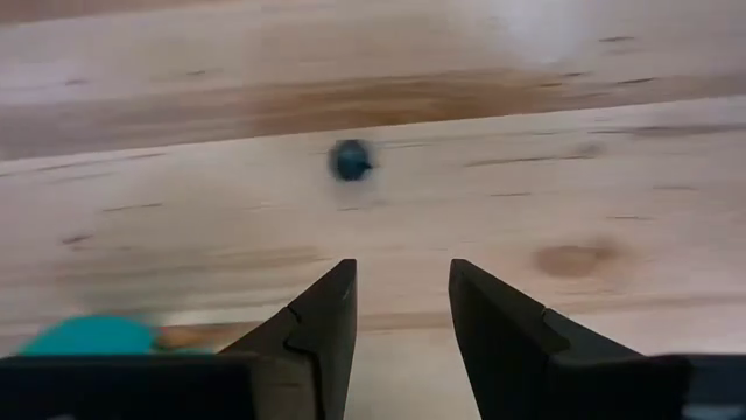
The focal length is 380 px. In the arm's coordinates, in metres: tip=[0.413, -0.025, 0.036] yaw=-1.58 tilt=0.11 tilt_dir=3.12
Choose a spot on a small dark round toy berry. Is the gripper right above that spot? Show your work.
Small dark round toy berry: pixel (351, 165)
Spot straight below the gripper: (401, 208)
Offset right in the image ≈ -0.018 m
Offset up in the image ≈ 0.020 m
Image right, in the arm's axes = (cos(yaw), sin(yaw)) = (cos(-1.58), sin(-1.58)) = (-0.009, -1.000)
Image up, in the arm's axes = (-sin(yaw), cos(yaw)) = (1.000, -0.009)
Move = offset right × image right + offset up × image up = -0.018 × (-0.009, -1.000) + 0.020 × (1.000, -0.009) = (0.020, 0.018) m
Goal = tip + move = (0.413, -0.025) + (0.020, 0.018) = (0.433, -0.007) m
Distance to move = √(0.020² + 0.018²) = 0.027 m
Lined up (within 0.02 m)? 0.027 ≥ 0.02, so no
